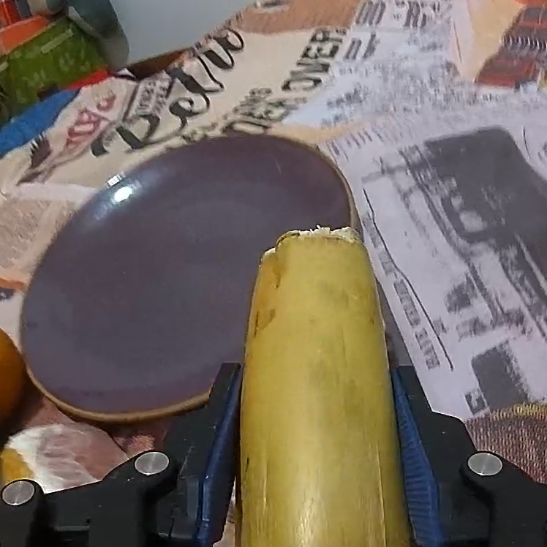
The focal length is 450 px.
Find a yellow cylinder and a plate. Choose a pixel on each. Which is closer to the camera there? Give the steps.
Yellow cylinder: at (324, 545), depth: about 7.4 cm
Plate: at (137, 300), depth: about 22.2 cm
Compare the depths: 7.4 < 22.2
Closer to the camera: yellow cylinder
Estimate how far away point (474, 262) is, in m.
0.193
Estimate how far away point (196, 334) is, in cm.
19.7
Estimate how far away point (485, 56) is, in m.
0.365
